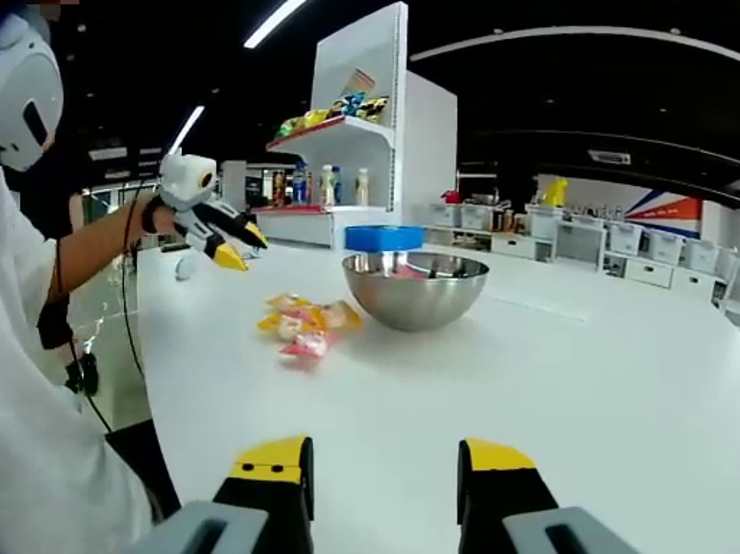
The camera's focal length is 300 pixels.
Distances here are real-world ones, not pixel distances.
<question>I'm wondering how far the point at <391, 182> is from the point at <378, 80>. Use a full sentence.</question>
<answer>The real-world distance between the point at <378, 80> and the point at <391, 182> is approximately 0.56 metres.</answer>
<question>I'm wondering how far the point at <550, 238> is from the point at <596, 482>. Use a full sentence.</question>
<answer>The real-world distance between the point at <596, 482> and the point at <550, 238> is approximately 2.36 metres.</answer>
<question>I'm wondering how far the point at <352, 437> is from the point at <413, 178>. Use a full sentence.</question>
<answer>The real-world distance between the point at <413, 178> and the point at <352, 437> is approximately 3.17 metres.</answer>
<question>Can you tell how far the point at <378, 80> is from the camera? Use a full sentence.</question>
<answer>The point at <378, 80> has a depth from the camera of 1.29 metres.</answer>
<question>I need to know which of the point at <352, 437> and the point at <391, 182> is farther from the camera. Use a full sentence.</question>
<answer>Measured from the camera, the farther of the point at <352, 437> and the point at <391, 182> is the point at <391, 182>.</answer>
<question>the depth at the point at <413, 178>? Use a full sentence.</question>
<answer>Measured from the camera, the point at <413, 178> is 3.12 metres away.</answer>
